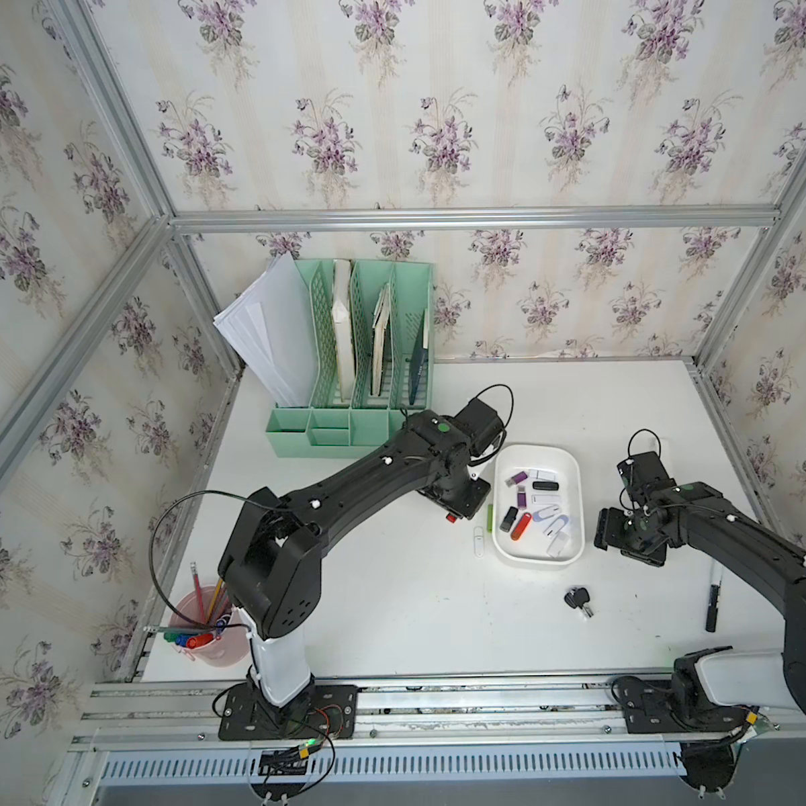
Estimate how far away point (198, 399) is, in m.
1.11
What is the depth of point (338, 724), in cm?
72.8
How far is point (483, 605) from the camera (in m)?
0.86
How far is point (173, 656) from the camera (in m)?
0.72
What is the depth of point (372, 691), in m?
0.78
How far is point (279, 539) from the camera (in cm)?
51.4
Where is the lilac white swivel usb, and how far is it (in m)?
(539, 515), 0.956 m
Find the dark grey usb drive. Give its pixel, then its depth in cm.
(510, 514), 95.5 cm
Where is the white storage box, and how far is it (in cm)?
(538, 509), 96.3 cm
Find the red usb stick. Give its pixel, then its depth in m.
(517, 531), 0.936 m
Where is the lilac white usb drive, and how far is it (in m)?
(551, 530), 0.931 m
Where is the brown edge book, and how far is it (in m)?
(380, 330), 0.998 m
